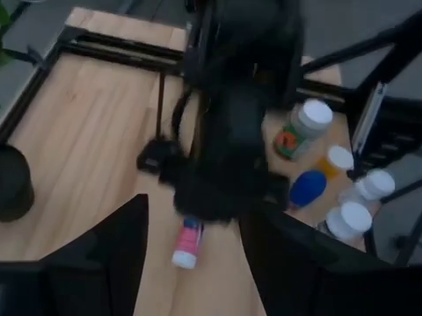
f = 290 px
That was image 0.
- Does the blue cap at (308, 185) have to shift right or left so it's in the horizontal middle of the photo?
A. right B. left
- B.
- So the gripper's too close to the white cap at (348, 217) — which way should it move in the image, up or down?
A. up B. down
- A.
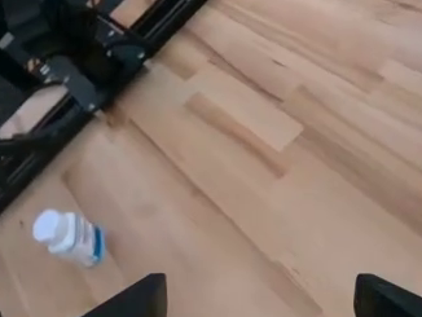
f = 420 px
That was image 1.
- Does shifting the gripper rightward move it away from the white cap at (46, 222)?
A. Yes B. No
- A.
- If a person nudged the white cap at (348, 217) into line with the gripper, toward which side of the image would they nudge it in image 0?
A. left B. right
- A.
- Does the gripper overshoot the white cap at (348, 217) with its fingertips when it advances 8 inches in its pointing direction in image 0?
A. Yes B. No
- B.
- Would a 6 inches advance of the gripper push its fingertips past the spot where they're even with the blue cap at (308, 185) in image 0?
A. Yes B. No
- B.
